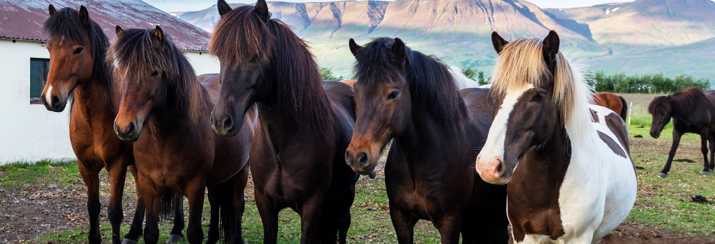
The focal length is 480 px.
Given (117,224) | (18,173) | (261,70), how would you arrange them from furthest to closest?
1. (18,173)
2. (117,224)
3. (261,70)

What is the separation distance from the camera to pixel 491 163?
7.16 feet

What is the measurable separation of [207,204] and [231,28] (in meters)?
4.66

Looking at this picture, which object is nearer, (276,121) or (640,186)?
(276,121)

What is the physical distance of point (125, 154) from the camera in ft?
14.1

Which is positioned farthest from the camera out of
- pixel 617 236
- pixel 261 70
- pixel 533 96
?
pixel 617 236

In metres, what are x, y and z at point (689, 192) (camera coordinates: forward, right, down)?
(7.99, 5.56, 1.18)

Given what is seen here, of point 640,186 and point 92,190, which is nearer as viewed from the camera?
point 92,190

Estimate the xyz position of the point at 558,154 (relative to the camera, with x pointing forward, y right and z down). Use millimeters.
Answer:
(2654, 1118, 178)

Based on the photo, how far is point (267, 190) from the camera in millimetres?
3270

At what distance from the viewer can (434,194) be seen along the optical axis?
3006 millimetres

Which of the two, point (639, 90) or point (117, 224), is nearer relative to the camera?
point (117, 224)

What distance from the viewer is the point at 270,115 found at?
3123mm

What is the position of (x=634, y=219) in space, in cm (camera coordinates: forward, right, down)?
(607, 352, 124)

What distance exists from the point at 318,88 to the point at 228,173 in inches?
58.6

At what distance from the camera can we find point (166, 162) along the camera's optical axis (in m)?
3.68

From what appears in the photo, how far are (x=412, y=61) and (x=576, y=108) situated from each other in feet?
3.15

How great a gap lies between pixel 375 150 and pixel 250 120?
2758 millimetres

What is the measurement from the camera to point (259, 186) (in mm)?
3355

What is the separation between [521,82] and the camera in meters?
2.38

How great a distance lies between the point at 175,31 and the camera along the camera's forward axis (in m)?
14.1

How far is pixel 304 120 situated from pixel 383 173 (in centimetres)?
641

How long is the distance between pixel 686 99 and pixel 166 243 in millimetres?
11219
